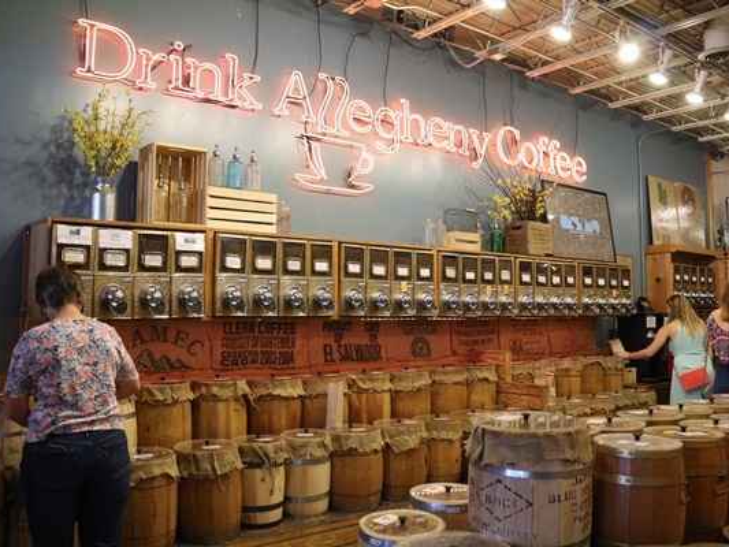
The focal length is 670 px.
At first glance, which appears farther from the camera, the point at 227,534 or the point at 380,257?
the point at 380,257

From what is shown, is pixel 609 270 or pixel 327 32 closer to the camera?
pixel 327 32

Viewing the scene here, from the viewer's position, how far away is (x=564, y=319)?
6871mm

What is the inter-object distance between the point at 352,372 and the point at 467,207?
2.15 meters

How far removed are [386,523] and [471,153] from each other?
15.1 ft

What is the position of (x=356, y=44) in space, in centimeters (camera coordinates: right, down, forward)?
(-7, -189, 550)

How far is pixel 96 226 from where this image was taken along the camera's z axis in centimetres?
369

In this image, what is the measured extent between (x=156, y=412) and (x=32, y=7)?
252cm

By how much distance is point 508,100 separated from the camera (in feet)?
22.1

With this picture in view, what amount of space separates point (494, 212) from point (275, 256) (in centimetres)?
274

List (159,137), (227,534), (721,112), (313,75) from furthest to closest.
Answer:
(721,112)
(313,75)
(159,137)
(227,534)

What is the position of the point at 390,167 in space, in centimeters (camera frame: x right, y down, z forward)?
(22, -90, 566)

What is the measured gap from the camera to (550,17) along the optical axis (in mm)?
5737

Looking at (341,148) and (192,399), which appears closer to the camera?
(192,399)

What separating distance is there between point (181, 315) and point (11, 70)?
5.72ft

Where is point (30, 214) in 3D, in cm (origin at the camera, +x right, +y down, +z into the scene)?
(-197, -35, 395)

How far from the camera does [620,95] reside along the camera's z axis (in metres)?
7.96

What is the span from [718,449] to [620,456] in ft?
1.74

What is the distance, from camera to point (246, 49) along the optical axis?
16.0ft

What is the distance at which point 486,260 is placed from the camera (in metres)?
5.64

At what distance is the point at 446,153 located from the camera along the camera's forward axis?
20.0 feet

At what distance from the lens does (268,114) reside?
16.2 ft

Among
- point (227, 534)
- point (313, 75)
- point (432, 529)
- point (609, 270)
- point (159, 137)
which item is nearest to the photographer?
point (432, 529)
